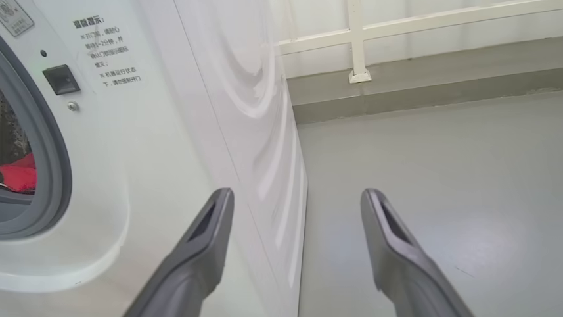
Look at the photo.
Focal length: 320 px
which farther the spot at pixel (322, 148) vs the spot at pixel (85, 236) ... the spot at pixel (322, 148)
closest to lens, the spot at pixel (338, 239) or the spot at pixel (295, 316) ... the spot at pixel (295, 316)
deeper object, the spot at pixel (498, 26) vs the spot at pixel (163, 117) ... the spot at pixel (498, 26)
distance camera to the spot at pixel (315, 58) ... 1251 millimetres
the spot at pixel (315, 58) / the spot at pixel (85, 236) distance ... 1060 millimetres
